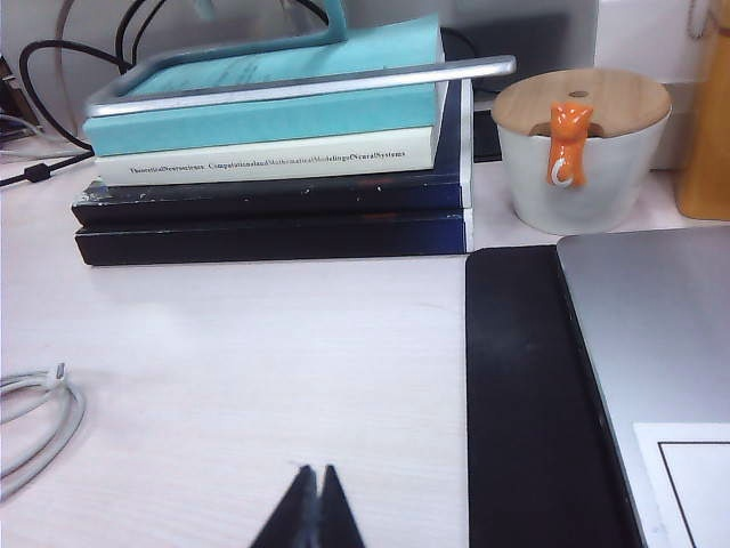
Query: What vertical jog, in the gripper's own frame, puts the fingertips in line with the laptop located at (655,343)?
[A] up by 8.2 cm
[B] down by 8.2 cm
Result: [B] down by 8.2 cm
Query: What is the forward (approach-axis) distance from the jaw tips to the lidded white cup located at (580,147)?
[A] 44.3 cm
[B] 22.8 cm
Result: [B] 22.8 cm
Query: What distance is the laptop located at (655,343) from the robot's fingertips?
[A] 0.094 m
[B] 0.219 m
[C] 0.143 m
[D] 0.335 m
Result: [B] 0.219 m
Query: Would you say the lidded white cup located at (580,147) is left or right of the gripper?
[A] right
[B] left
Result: [A] right
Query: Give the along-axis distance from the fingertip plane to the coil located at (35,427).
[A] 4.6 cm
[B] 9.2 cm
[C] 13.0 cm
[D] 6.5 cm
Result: [C] 13.0 cm
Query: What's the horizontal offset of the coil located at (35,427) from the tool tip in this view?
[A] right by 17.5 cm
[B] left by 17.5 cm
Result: [B] left by 17.5 cm
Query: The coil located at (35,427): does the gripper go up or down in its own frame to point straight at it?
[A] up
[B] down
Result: [B] down
